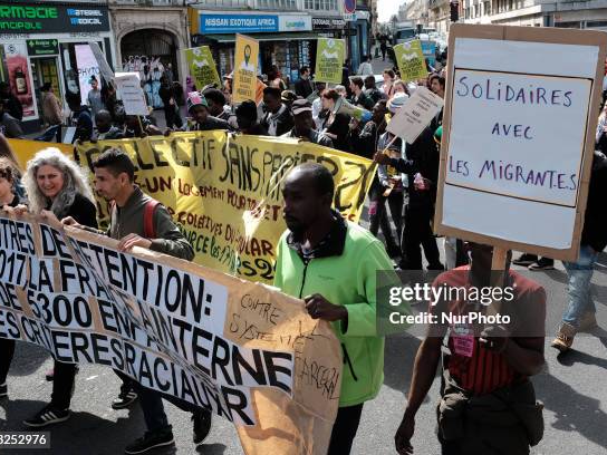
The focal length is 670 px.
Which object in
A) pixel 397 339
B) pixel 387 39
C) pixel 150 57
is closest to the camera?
pixel 397 339

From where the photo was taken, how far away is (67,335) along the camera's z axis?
3.99 meters

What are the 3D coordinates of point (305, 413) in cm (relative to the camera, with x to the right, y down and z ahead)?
(1, 77, 277)

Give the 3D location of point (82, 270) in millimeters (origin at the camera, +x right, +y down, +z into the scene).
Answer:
(-1262, 245, 3840)

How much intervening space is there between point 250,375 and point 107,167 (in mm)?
1488

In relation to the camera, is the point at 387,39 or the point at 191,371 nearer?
the point at 191,371

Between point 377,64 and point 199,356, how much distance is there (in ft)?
168

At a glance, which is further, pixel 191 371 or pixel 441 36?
pixel 441 36

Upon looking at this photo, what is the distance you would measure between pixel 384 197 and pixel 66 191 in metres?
3.78

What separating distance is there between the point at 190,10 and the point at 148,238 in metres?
27.2

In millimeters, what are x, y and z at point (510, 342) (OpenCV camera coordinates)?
(746, 416, 2402)

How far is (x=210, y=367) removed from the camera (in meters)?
3.04

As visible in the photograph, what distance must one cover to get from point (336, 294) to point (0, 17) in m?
20.8

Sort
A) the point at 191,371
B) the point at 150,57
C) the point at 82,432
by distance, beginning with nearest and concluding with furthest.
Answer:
1. the point at 191,371
2. the point at 82,432
3. the point at 150,57

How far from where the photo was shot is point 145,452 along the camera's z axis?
397cm

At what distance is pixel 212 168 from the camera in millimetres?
5733

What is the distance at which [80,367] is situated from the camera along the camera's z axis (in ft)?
17.1

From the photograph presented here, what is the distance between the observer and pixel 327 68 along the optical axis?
13025 millimetres

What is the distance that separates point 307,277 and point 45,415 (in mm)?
2491

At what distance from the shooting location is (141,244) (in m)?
3.40

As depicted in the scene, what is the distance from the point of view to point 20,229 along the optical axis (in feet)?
13.5

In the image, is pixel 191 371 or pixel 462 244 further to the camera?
pixel 462 244

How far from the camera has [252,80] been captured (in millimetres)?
8794
